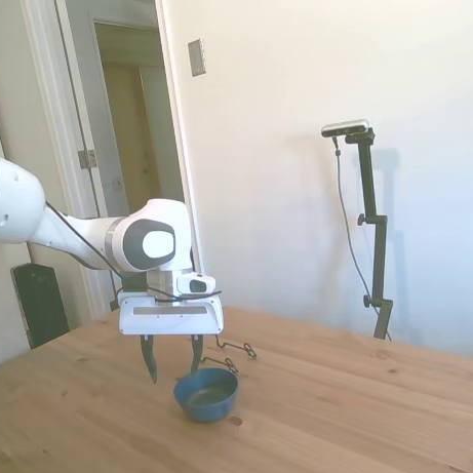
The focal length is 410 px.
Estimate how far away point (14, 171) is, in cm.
49.8
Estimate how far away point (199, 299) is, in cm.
74.3
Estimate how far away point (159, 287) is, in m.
0.734
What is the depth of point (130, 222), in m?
0.659
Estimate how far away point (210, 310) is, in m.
0.751
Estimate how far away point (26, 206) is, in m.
0.502
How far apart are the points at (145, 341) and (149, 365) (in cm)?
4.8
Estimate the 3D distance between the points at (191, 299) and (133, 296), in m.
0.112
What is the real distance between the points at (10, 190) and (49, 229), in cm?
17.3
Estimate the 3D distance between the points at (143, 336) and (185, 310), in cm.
9.7
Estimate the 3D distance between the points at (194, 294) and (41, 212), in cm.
31.3
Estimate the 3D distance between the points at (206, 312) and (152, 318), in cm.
10.4
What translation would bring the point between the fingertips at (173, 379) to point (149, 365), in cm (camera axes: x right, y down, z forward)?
-4.6, -2.8, -0.8
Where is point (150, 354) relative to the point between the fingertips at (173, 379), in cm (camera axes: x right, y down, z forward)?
-4.4, -5.0, -1.0
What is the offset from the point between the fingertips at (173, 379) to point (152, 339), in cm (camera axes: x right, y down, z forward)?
-4.0, -8.0, -1.2
